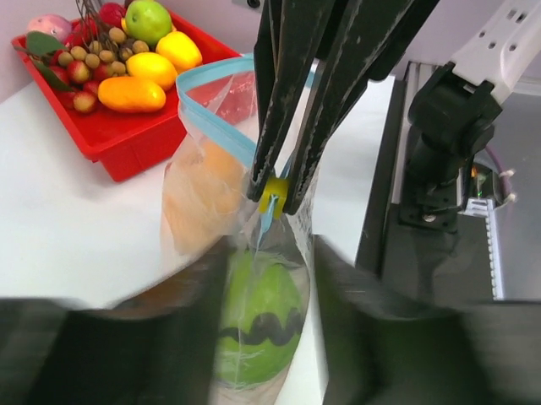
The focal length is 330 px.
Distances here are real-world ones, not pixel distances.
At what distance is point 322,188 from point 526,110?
40.2cm

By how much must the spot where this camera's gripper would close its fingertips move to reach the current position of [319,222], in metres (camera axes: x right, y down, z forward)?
(0.061, 0.005, 0.282)

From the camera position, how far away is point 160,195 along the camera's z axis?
0.475 metres

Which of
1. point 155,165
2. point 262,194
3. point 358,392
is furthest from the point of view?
point 155,165

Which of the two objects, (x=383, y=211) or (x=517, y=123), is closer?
(x=383, y=211)

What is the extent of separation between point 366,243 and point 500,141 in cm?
30.4

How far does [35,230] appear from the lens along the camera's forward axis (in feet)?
1.455

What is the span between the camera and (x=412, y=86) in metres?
0.604

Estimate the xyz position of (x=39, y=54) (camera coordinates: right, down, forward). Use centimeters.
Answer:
(-40.3, -26.0, 56.3)

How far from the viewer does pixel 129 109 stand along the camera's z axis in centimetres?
56.8

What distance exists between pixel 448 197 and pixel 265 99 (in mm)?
391

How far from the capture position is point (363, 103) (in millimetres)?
584

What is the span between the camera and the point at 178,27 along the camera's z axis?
662 mm

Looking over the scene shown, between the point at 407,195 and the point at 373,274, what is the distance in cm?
12.5

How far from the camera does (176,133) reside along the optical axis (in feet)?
1.655

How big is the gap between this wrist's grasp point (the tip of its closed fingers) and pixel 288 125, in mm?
61

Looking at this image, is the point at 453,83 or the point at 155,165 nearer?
the point at 453,83

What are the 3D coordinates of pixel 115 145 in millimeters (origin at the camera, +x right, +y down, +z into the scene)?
(-212, -80, 440)

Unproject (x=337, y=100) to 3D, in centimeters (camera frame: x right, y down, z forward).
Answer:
(2.0, -3.2, 10.2)

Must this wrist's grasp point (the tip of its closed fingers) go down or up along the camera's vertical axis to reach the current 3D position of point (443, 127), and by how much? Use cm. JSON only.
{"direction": "up", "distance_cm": 10.3}

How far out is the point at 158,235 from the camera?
0.429 m

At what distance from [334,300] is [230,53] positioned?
1.821 ft

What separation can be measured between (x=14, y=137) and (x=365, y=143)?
1.977 ft

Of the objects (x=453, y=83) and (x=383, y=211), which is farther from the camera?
(x=383, y=211)

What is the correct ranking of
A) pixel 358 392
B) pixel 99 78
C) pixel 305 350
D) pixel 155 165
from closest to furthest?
1. pixel 358 392
2. pixel 305 350
3. pixel 155 165
4. pixel 99 78

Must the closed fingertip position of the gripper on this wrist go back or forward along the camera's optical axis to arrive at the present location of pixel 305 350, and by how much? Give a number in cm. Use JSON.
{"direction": "forward", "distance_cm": 18.6}

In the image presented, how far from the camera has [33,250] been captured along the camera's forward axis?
0.424 meters
